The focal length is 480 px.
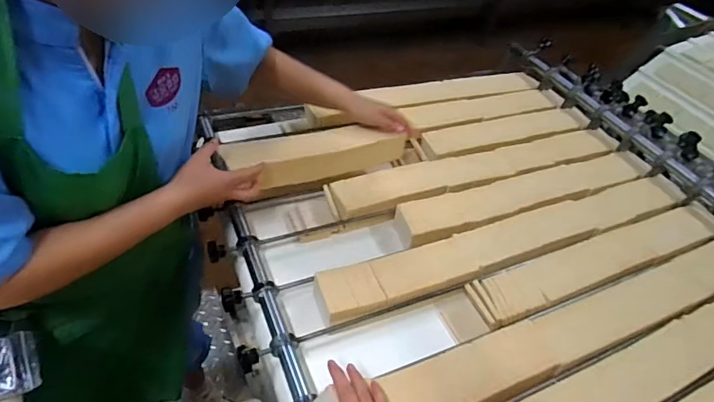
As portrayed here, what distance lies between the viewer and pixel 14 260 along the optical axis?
0.535m

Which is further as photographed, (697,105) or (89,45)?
(697,105)

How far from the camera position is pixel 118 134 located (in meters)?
0.586

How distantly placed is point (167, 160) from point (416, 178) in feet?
1.511

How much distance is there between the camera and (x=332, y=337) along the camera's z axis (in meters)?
0.705

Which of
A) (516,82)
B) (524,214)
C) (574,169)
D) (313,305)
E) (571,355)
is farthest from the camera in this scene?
(516,82)

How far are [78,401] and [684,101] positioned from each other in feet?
5.456

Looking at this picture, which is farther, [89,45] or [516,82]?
[516,82]

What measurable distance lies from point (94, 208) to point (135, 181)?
60 millimetres

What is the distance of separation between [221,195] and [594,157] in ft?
2.479

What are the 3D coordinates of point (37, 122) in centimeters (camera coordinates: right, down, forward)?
(-33.7, -8.3, 50.8)

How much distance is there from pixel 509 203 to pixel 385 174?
242 mm

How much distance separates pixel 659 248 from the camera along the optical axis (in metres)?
0.785

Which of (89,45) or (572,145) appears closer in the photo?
(89,45)

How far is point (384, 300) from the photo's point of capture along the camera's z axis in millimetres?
692

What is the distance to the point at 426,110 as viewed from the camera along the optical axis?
3.563 feet

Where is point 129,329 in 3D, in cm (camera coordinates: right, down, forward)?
(-42.7, 24.3, 89.7)

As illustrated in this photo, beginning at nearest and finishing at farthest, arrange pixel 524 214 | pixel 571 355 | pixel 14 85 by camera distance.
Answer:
pixel 14 85
pixel 571 355
pixel 524 214

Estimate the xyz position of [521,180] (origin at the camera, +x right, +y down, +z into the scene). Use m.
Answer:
(0.327, -0.040, 0.938)

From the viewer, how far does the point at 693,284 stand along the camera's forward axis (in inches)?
33.33

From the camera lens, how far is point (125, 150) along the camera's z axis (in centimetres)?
60.4

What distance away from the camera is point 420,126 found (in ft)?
3.481

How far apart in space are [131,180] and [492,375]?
0.548 meters
